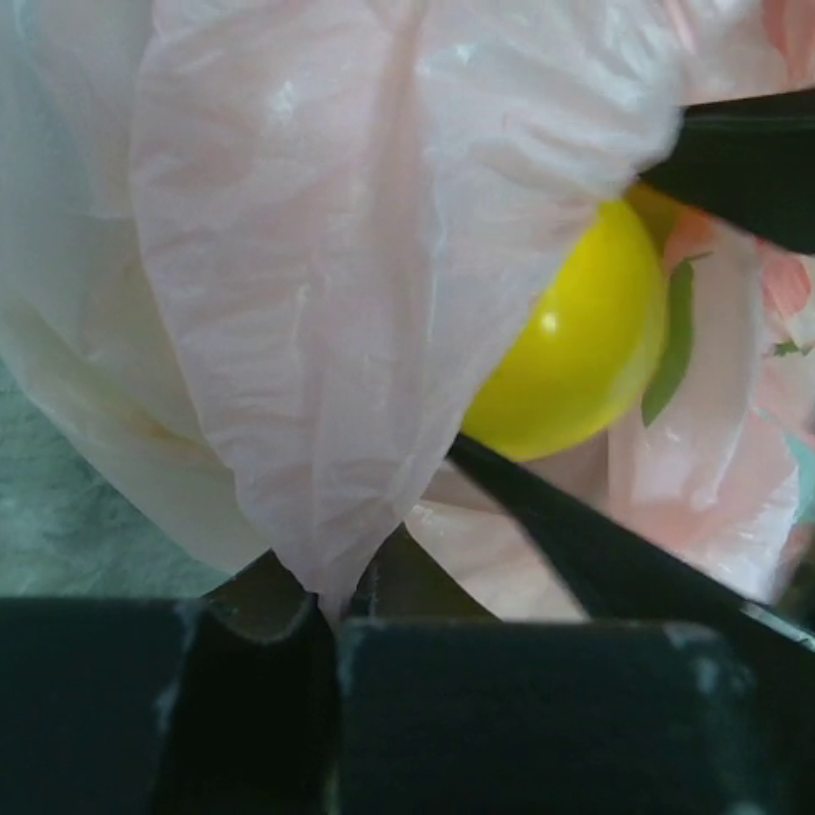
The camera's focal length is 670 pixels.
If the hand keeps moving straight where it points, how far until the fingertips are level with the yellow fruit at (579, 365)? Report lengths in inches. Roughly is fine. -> 1 inch
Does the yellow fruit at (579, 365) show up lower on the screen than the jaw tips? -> No
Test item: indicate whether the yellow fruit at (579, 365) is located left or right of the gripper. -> Right
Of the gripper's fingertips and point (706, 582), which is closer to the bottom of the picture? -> Point (706, 582)
